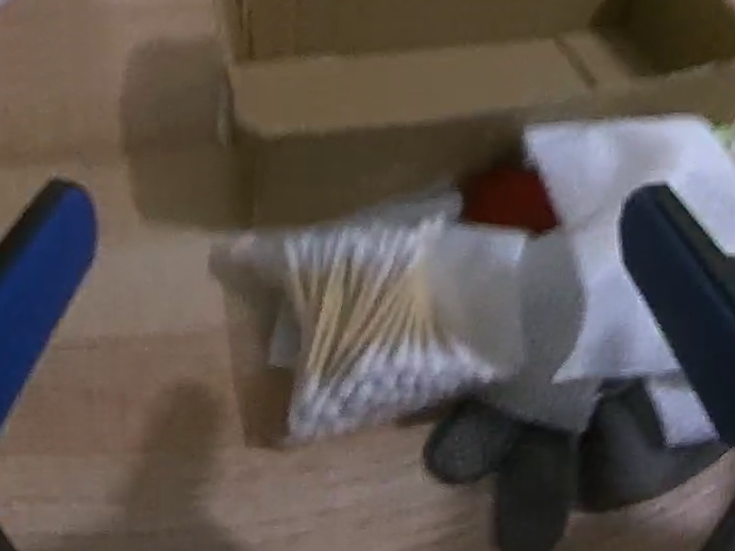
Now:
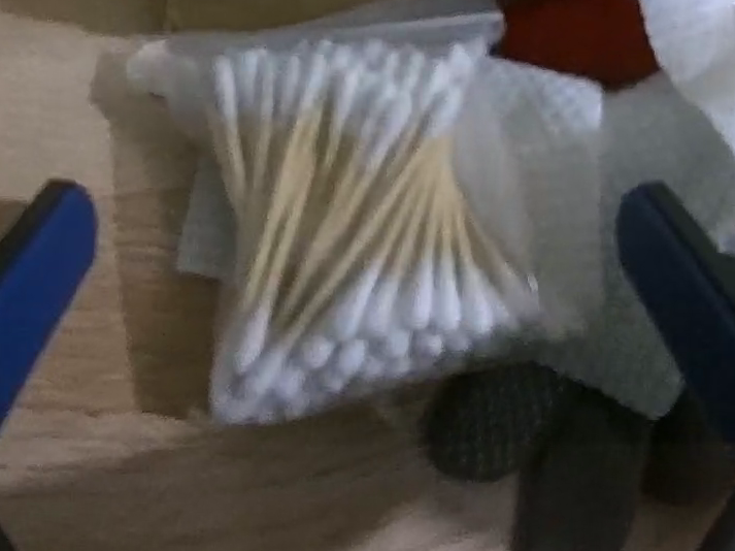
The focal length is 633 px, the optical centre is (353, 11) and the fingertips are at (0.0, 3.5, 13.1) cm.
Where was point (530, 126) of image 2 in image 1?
[476, 262]
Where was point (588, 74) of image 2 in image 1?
[521, 224]
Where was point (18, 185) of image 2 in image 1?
[163, 324]
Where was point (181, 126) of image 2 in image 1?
[266, 282]
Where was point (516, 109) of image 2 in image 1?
[468, 253]
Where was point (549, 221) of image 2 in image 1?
[484, 314]
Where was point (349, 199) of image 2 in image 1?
[362, 311]
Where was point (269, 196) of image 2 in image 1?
[318, 316]
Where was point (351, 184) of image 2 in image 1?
[362, 303]
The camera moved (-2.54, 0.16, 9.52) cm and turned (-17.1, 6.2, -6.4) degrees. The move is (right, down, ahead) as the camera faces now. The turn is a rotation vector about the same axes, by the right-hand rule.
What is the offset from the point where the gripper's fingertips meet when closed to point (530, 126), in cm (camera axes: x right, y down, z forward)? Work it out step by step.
Match in image 1: (476, 262)
Lens distortion: large, but it has little effect on this depth
Without the rotation = (476, 262) rotated by (17.1, -6.2, 6.4) degrees = (384, 67)
Disparity in x = 384 - 530 = -146 px
Pixels from centre = 384 - 353 = 31 px
Depth = (focal length * move right - pixels from centre * move ahead) / disparity = (633 * (-2.54) - 31 * 9.52) / (-146) = (-1607.82 - 295.12) / (-146) = -1902.94 / (-146) = 13.0 cm
Right of the camera: about 3.8 cm
Down from the camera: about 2.5 cm
From the fingertips = (right, down, depth) - fingertips = (3.8, 2.5, 13.0) - (0.0, 3.5, 13.1) = (3.8, -1.0, -0.1) cm
Would closing now pinch that exact spot? maybe
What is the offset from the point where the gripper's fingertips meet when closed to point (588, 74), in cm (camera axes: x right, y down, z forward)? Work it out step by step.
Match in image 1: (521, 224)
Lens distortion: large, but it has little effect on this depth
Without the rotation = (521, 224) rotated by (17.1, -6.2, 6.4) degrees = (429, 38)
Disparity in x = 429 - 588 = -159 px
Pixels from centre = 429 - 353 = 76 px
Depth = (focal length * move right - pixels from centre * move ahead) / disparity = (633 * (-2.54) - 76 * 9.52) / (-159) = (-1607.82 - 723.52) / (-159) = -2331.34 / (-159) = 14.7 cm
Right of the camera: about 5.7 cm
Down from the camera: about 1.6 cm
From the fingertips = (right, down, depth) - fingertips = (5.7, 1.6, 14.7) - (0.0, 3.5, 13.1) = (5.7, -1.9, 1.6) cm
Would closing now pinch that exact spot? no
